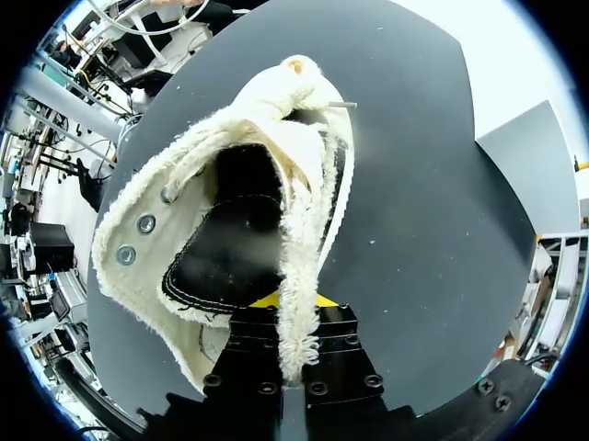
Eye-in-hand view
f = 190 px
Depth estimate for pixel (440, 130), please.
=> around 15.4 cm
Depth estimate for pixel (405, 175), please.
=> around 15.1 cm
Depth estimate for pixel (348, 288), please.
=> around 14.5 cm
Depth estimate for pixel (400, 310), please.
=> around 14.3 cm
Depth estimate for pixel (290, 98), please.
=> around 7.7 cm
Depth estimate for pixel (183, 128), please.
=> around 15.3 cm
